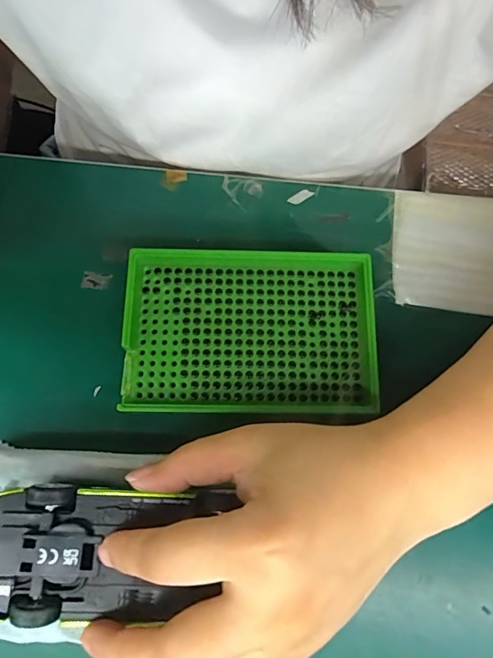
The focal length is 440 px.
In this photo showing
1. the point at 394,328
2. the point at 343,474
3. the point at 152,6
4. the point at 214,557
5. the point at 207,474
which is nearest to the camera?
the point at 214,557

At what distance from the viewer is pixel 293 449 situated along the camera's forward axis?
0.176m

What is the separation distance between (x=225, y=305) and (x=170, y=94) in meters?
0.124

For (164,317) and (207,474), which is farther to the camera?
(164,317)

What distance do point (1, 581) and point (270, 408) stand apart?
0.143 m

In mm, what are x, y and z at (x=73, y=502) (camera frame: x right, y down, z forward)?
(-75, 76, 193)

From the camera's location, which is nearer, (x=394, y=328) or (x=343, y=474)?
(x=343, y=474)

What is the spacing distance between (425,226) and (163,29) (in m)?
0.192

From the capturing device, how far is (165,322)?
0.827ft

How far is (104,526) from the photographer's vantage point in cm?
19.1

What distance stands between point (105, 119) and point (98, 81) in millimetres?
29

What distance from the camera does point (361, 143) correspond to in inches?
10.36

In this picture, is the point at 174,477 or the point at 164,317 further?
the point at 164,317

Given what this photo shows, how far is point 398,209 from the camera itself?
0.287 metres

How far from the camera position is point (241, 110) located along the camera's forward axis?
25.4cm

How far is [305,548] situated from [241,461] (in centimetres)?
4.5

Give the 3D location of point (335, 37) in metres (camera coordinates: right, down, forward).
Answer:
(0.043, -0.139, 0.211)

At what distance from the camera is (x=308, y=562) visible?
0.483 ft

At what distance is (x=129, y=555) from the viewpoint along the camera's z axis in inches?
6.44

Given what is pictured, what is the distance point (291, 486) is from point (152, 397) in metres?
0.109

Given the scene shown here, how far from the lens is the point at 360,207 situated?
11.36 inches

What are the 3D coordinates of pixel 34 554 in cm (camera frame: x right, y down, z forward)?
(-8.9, 9.4, 18.5)

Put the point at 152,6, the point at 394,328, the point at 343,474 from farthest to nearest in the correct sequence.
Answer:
1. the point at 394,328
2. the point at 152,6
3. the point at 343,474
